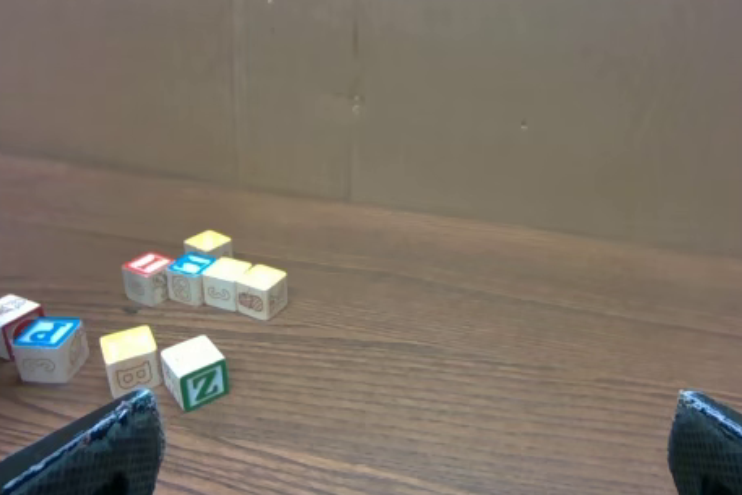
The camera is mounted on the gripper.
Operator: With pixel columns counted from the left edge, is the white-and-red printed wooden cube @ [0, 318]'s column minus the centre column positive or negative?
Robot: negative
Operator: For a grab at the centre of this view, which way should the robot correct to get the O-faced cube @ [51, 348], right or left?
Robot: left
